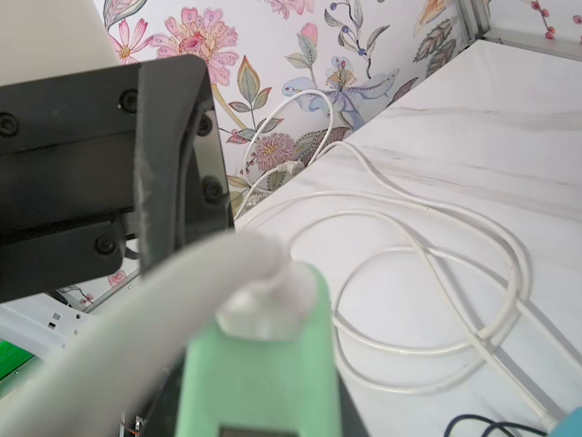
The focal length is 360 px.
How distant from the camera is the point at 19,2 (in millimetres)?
86

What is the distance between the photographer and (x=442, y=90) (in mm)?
639

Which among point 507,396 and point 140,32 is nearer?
point 507,396

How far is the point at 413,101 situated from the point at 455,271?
13.10 inches

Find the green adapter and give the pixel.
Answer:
(257, 393)

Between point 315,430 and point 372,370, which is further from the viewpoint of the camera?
point 372,370

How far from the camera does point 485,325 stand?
15.85 inches

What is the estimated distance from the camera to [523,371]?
368 millimetres

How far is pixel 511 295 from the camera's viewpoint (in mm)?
394

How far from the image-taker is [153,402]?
7.9 centimetres

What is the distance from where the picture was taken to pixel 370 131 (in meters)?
0.670

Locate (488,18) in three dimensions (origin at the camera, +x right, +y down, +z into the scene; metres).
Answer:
(0.360, -0.349, 0.685)

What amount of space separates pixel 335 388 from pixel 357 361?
15.53 inches

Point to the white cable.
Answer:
(80, 361)

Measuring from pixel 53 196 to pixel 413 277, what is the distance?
43.1 cm

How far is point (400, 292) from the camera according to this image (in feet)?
1.524

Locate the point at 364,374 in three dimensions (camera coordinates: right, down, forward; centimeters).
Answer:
(7.5, 15.5, 43.1)

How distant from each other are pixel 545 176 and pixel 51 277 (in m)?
0.517

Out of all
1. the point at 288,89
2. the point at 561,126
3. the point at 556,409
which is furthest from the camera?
the point at 288,89
